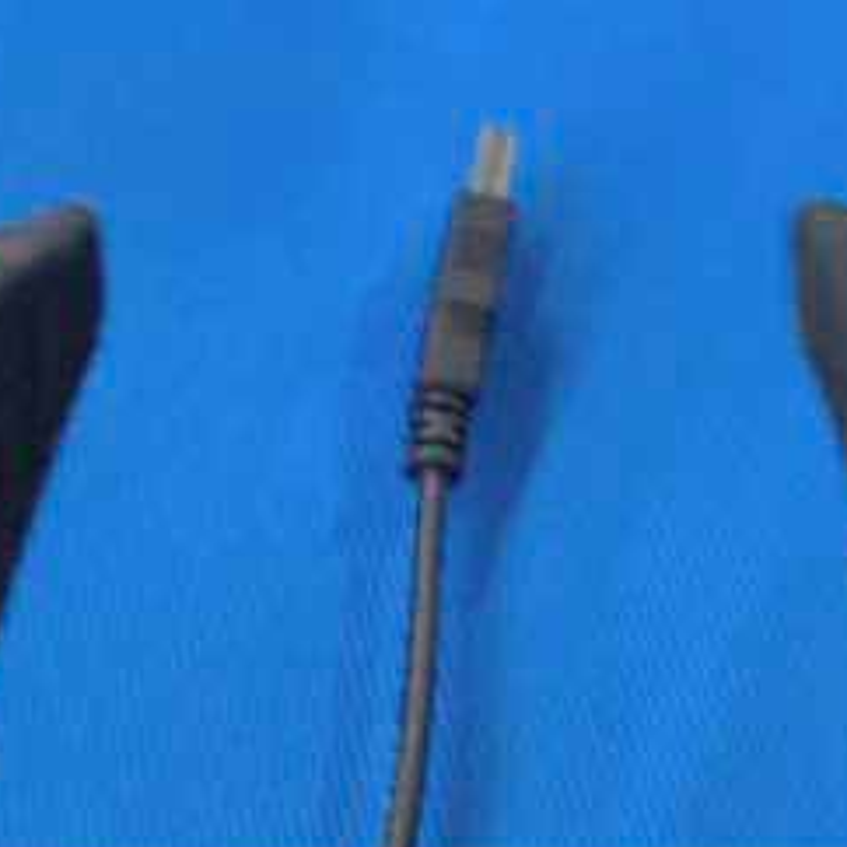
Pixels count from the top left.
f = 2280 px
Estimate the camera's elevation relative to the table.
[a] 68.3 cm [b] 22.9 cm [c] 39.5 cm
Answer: [b] 22.9 cm
